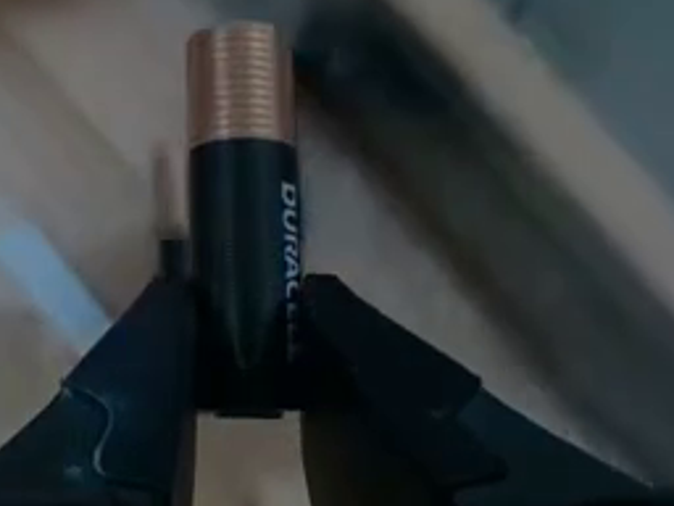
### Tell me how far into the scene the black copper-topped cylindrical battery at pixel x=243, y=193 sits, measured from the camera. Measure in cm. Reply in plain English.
Looks like 10.0 cm.

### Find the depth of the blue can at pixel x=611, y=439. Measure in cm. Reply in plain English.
I don't see the blue can anywhere in the frame.

